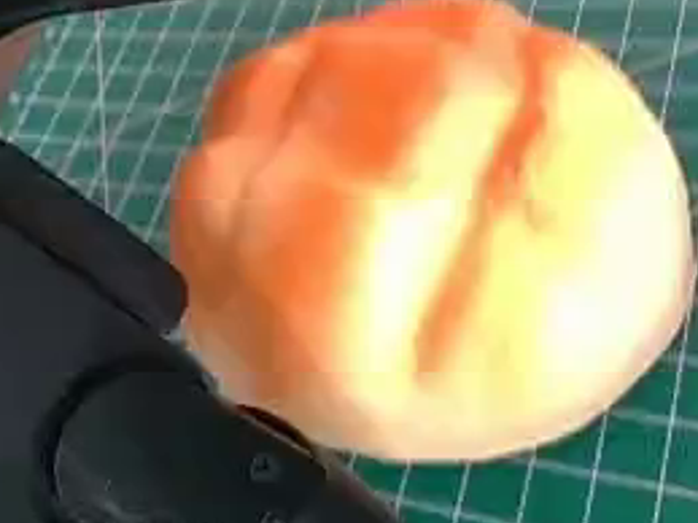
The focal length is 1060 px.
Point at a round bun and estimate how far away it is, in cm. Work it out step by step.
Position in the image: (429, 214)
Endpoints: (389, 5), (474, 458)
Span in pixels = sqrt((474 - 389)^2 + (458 - 5)^2) = 461 px
Actual span: about 6.5 cm
Depth = focal length * actual span / span in pixels = 1060 * 6.5 / 461 = 14.9 cm
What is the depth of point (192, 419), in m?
0.093
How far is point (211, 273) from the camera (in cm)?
15.1
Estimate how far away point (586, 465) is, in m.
0.157
